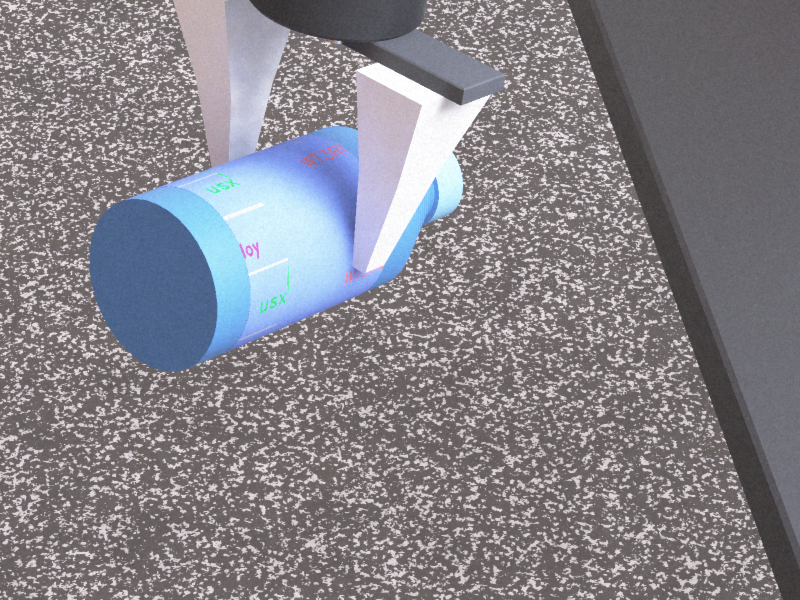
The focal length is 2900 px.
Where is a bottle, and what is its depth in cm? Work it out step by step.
Position in the image: (243, 249)
Edges: (246, 156), (310, 315)
Span in pixels = sqrt((310 - 246)**2 + (315 - 156)**2) = 171 px
Physical span ~ 5.6 cm
Distance from the camera = focal length * physical span / span in pixels = 2900 * 5.6 / 171 = 95.0 cm
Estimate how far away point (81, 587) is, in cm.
233.1
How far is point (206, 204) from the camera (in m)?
0.911
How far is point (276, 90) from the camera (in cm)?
291.8
